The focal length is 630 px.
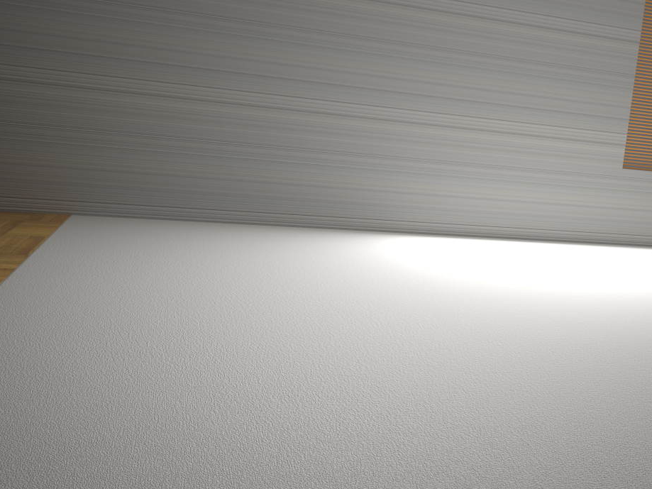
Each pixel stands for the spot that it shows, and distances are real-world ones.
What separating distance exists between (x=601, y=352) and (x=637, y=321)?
2.08 ft

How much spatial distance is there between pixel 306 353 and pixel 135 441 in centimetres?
74

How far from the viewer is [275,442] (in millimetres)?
1483

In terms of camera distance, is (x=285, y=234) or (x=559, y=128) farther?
(x=559, y=128)

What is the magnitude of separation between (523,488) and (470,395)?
480mm

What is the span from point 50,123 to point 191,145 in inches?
36.4

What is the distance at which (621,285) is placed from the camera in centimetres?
367

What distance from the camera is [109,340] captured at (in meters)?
2.03

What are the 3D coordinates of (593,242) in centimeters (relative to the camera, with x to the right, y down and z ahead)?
(231, -2, 538)

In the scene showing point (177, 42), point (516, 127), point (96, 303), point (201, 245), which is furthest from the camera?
point (516, 127)

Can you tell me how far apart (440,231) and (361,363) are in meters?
3.13

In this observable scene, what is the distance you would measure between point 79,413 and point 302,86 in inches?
134

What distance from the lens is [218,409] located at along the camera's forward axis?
162cm

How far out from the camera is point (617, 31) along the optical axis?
5063 millimetres

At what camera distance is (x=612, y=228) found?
17.7ft

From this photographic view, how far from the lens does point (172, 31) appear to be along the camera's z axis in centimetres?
425

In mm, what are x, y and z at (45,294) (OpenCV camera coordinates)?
(-1080, 189, 2460)

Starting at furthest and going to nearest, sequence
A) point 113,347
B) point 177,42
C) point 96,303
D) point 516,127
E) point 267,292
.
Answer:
1. point 516,127
2. point 177,42
3. point 267,292
4. point 96,303
5. point 113,347

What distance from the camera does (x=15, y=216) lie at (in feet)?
13.3

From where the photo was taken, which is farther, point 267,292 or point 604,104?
point 604,104

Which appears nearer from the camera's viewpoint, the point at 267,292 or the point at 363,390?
the point at 363,390

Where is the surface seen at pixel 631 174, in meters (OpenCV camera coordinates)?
(2.64, -0.61, 5.35)

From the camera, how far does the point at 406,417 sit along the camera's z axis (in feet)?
5.49
